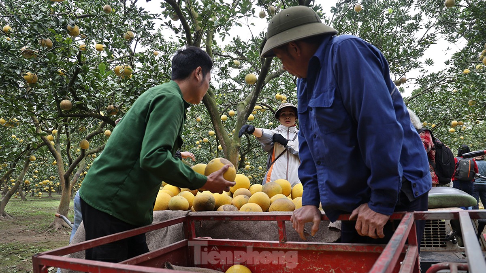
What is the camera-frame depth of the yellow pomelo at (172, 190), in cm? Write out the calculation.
Opposite edges: (164, 185), (179, 193)
Actual span parallel to the image plane ≈ 18.2 cm
Span in the image = √((179 - 164)² + (193 - 185)²) = 17 px
Focal length ≈ 340 px
Distance from the camera = focal length · actual span / span in the image = 340 · 18.2 / 17 = 364.0 cm
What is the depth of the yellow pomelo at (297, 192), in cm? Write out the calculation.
Opposite edges: (300, 183), (293, 199)
Actual span parallel to the image plane ≈ 18.8 cm
Span in the image = √((300 - 293)² + (199 - 183)²) = 17 px
Distance from the camera = focal length · actual span / span in the image = 340 · 18.8 / 17 = 376.0 cm
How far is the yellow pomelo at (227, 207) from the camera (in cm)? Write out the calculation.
Opposite edges: (216, 209), (238, 209)
Actual span parallel to the image plane ≈ 19.6 cm
Span in the image = 238 - 216 = 22 px
Distance from the camera = focal length · actual span / span in the image = 340 · 19.6 / 22 = 302.9 cm
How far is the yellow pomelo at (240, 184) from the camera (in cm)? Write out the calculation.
Opposite edges: (230, 187), (249, 187)
Actual span parallel to the image plane ≈ 20.6 cm
Span in the image = 249 - 230 = 19 px
Distance from the camera = focal length · actual span / span in the image = 340 · 20.6 / 19 = 368.6 cm
